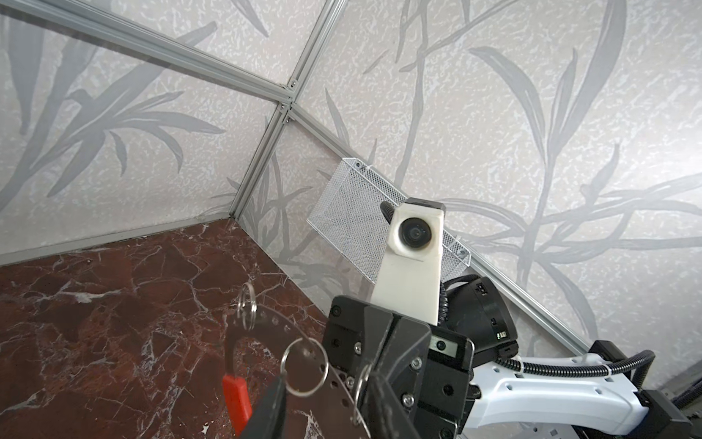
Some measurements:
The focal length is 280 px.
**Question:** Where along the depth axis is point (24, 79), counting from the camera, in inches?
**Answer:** 13.7 inches.

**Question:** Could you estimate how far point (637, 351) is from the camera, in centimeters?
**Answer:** 60.9 centimeters.

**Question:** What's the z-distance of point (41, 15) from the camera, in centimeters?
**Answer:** 31.0 centimeters.

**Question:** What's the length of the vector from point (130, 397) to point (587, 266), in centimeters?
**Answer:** 85.3 centimeters.

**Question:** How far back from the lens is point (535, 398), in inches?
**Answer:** 11.7 inches.

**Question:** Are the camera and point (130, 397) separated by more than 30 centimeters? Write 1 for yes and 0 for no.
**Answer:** 1

